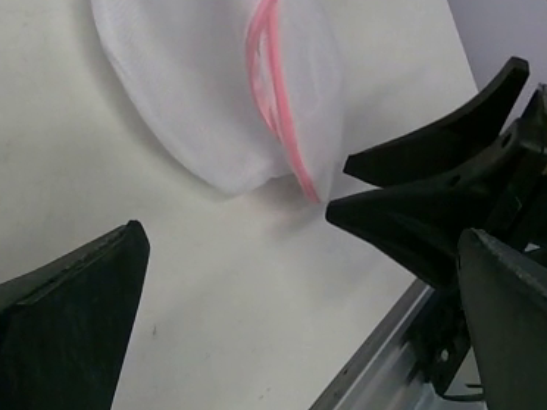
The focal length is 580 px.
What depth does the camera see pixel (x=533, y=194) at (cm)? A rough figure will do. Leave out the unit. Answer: 26
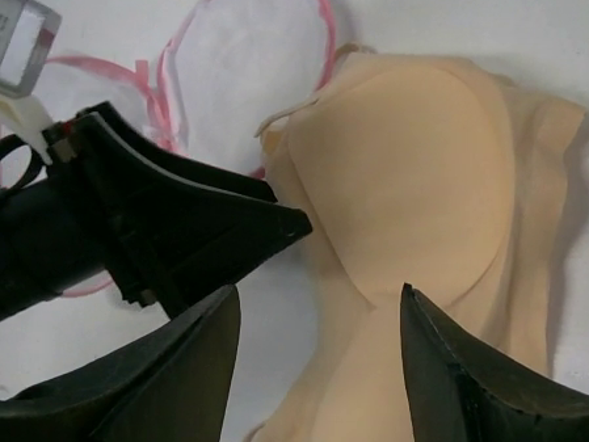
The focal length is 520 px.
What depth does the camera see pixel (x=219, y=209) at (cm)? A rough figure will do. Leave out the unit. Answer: 25
